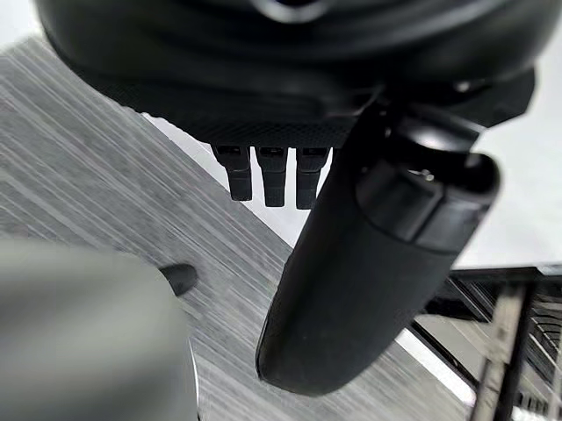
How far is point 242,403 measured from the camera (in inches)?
22.95

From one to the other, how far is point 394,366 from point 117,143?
944mm

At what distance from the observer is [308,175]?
141mm

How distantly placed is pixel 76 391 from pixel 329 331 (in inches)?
5.61

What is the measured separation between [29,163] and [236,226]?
0.415 m

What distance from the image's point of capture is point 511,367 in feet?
1.000

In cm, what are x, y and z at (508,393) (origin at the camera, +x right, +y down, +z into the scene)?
(24.4, 19.4, 29.3)

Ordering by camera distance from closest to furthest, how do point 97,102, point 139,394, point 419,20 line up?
point 419,20 < point 139,394 < point 97,102

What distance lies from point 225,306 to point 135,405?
1.545ft

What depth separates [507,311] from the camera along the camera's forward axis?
0.348 meters

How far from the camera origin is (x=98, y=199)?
53.8 cm

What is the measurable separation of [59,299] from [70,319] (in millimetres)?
15

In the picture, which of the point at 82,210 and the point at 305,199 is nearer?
the point at 305,199

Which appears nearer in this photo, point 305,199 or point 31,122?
point 305,199

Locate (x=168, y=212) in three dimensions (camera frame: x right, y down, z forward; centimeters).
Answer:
(-28.1, -2.2, 58.9)

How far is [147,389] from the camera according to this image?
15.6 centimetres

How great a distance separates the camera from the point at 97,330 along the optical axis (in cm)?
15.0

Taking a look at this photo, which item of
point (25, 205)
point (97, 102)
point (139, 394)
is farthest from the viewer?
point (97, 102)

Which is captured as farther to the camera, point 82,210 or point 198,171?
point 198,171

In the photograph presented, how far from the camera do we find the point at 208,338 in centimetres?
57.5

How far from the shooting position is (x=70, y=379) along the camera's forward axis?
124mm

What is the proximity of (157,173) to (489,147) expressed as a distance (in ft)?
1.972

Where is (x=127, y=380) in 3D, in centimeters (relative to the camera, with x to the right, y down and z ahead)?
(-9.3, 8.9, 14.7)
